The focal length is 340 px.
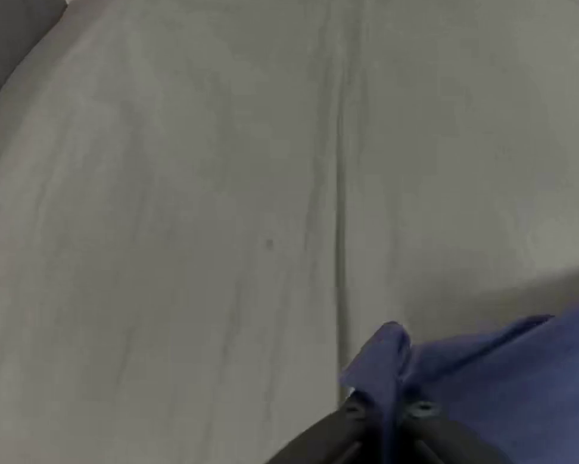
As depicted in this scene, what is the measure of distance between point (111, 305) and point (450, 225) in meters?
0.192

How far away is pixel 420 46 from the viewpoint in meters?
0.241

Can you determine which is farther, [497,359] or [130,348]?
[130,348]

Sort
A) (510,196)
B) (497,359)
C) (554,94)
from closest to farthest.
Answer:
(497,359) < (510,196) < (554,94)

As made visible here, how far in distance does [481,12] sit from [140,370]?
417 millimetres

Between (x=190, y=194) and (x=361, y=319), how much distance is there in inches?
4.86

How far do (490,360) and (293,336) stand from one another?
94 mm

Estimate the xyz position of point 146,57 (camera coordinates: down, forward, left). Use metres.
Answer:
(-0.172, 0.304, 0.154)

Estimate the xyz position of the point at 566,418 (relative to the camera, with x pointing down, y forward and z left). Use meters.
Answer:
(0.096, 0.111, -0.133)

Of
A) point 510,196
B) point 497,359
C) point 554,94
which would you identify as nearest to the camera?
point 497,359

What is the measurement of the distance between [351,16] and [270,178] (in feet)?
0.661

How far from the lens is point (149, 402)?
0.150 metres

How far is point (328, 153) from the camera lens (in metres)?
0.197

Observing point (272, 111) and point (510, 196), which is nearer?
point (510, 196)

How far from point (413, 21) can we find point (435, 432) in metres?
0.326

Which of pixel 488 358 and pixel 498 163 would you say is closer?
pixel 488 358

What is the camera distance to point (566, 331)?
0.124 m

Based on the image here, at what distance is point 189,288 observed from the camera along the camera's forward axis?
174 mm

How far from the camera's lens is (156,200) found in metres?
0.206

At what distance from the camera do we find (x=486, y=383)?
13.0cm

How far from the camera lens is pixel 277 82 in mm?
240

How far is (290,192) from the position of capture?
18.9 cm

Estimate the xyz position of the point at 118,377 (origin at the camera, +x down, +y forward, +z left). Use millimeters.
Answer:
(73, 159, 95)
